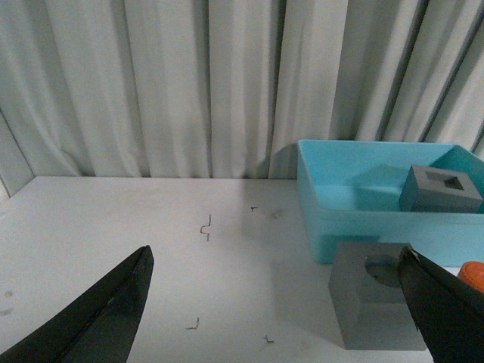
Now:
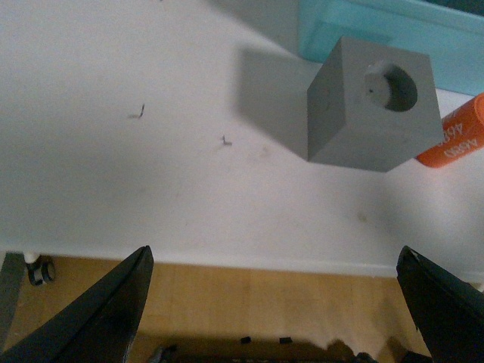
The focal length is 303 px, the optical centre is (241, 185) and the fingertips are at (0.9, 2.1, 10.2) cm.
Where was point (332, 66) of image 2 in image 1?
[339, 263]
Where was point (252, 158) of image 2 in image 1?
[294, 352]
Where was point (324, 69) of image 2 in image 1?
[336, 268]
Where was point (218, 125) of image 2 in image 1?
[260, 327]
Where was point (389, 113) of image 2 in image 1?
[394, 290]
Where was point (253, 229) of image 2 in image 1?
out of view
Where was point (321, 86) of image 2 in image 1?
[337, 281]
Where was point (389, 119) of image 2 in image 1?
[396, 295]
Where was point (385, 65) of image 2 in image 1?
[380, 256]
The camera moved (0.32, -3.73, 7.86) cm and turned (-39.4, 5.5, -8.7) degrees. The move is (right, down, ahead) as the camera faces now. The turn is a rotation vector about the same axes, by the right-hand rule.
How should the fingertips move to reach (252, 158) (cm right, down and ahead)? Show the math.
In image 1: (294, 352)
Lens distortion: small, but the point shifts too little to triangulate reliably
Depth by eye ≈ 30.2 cm
Right of the camera = (x − centre x) × depth ÷ focal length = (252 − 241) × 30.2 ÷ 303 = 1.1 cm
Down from the camera = (y − centre y) × depth ÷ focal length = (158 − 185) × 30.2 ÷ 303 = -2.7 cm
Offset = (right, down, depth) − fingertips = (1.1, -2.7, 30.2) − (0.9, 2.1, 10.2) = (0.2, -4.8, 20.0) cm
If I closed now, would that point be between the fingertips? no
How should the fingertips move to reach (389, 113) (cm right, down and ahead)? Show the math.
In image 1: (394, 290)
Lens distortion: small
With the camera's turn undone = (394, 290) rotated by (39.4, -5.5, 8.7) degrees = (356, 93)
Parallax in x = 356 − 389 = -33 px
Pixels from centre = 356 − 241 = 115 px
Depth = (focal length × move right − pixels from centre × move ahead) ÷ parallax = (303 × 0.32 − 115 × 7.86) ÷ (-33) = (96.96 − 903.9) ÷ (-33) = -806.94 ÷ (-33) = 24.5 cm
Right of the camera = (x − centre x) × depth ÷ focal length = (389 − 241) × 24.5 ÷ 303 = 12.0 cm
Down from the camera = (y − centre y) × depth ÷ focal length = (113 − 185) × 24.5 ÷ 303 = -5.8 cm
Offset = (right, down, depth) − fingertips = (12.0, -5.8, 24.5) − (0.9, 2.1, 10.2) = (11.1, -7.9, 14.3) cm
If I closed now, would that point be between the fingertips? no
